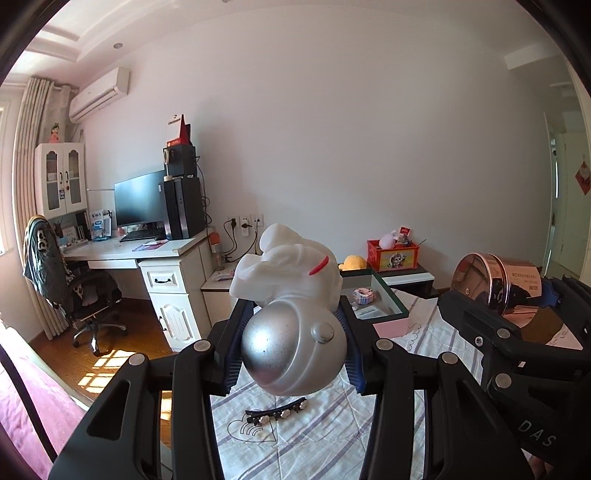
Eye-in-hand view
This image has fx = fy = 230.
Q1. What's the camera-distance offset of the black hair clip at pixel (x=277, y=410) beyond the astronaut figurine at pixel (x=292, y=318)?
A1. around 0.184 meters

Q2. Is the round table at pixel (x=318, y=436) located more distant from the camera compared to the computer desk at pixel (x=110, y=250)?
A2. nope

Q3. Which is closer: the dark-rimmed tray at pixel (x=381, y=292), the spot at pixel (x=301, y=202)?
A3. the dark-rimmed tray at pixel (x=381, y=292)

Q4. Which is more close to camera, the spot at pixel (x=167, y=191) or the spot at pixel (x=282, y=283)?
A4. the spot at pixel (x=282, y=283)

